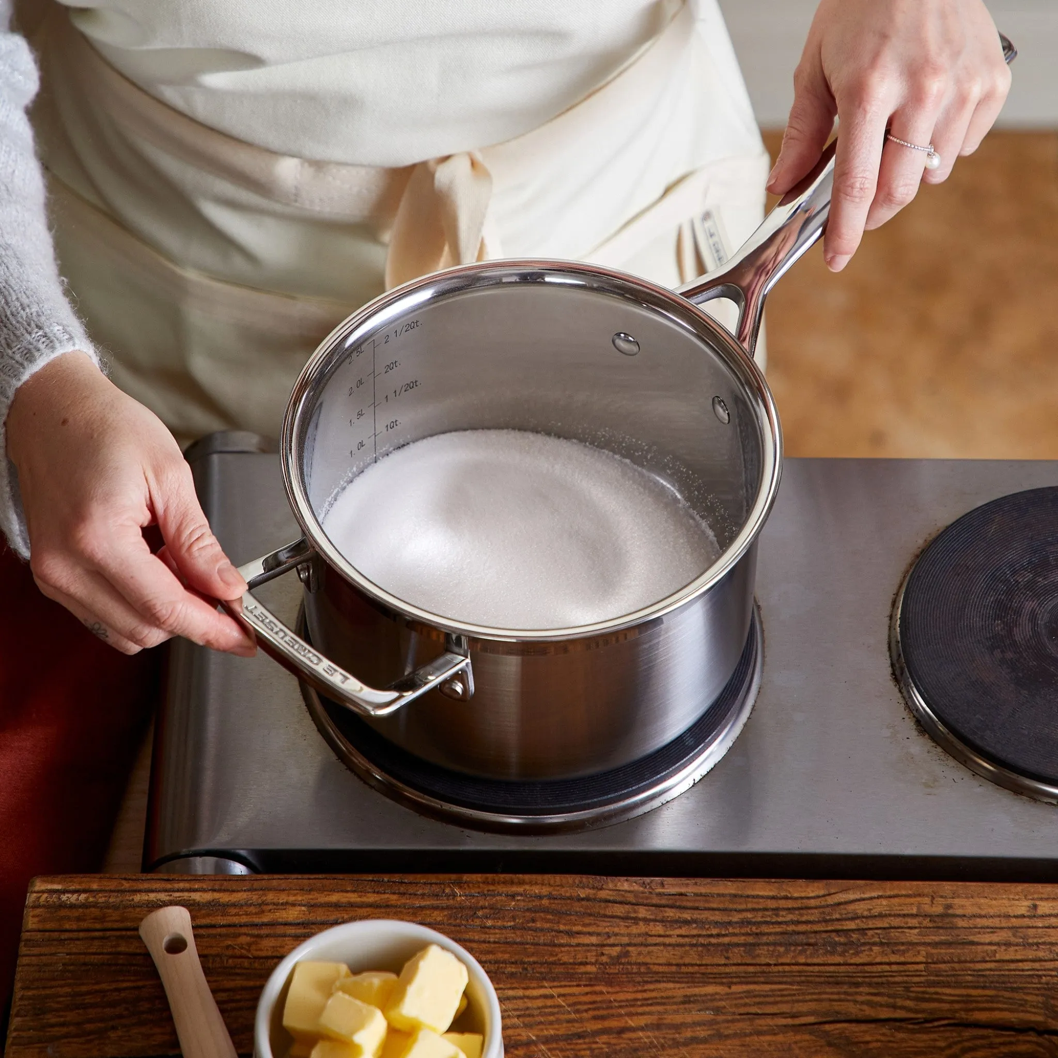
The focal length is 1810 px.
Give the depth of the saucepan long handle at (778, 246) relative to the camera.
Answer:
32.6 inches
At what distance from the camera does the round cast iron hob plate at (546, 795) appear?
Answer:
30.2 inches
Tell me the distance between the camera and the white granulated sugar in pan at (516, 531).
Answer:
32.2 inches
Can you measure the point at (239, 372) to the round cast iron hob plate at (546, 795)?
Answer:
14.0 inches
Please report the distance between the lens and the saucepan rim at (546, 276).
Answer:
31.9 inches
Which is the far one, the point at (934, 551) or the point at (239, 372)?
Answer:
the point at (239, 372)
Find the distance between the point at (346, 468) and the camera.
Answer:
33.1 inches
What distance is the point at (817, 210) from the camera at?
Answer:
33.4 inches
